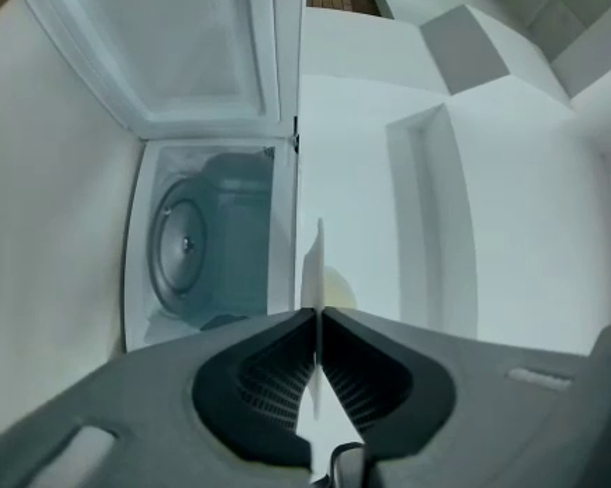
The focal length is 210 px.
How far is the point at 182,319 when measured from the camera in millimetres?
351

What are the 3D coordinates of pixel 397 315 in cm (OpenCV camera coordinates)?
(27.9, 22.8, 61.7)

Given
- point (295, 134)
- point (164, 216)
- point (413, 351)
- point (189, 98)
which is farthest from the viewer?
point (164, 216)

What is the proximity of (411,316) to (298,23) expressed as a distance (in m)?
0.734

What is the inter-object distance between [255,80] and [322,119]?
0.545 metres

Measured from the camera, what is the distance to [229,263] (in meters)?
0.528

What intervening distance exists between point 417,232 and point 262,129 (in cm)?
59.0

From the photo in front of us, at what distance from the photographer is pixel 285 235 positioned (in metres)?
0.267

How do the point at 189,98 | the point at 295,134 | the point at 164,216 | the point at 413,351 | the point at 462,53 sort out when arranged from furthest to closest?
1. the point at 462,53
2. the point at 164,216
3. the point at 295,134
4. the point at 189,98
5. the point at 413,351

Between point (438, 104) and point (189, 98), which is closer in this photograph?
point (189, 98)

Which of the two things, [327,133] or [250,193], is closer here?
[250,193]

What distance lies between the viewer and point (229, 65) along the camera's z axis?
0.514 feet

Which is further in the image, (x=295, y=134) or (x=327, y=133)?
(x=327, y=133)

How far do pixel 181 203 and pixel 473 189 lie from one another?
2.379ft

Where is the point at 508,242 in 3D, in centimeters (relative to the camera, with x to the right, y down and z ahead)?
(60.4, 2.2, 48.2)

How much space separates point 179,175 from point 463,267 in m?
0.726

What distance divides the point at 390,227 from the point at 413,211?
10.2cm

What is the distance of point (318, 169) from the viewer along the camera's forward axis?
64.1 cm

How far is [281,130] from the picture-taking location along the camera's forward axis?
0.248 m

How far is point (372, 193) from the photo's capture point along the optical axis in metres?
0.643

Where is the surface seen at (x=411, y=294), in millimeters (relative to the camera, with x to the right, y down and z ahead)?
(330, 168, 623)

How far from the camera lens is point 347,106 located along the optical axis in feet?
1.891

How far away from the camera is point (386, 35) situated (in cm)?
49.2
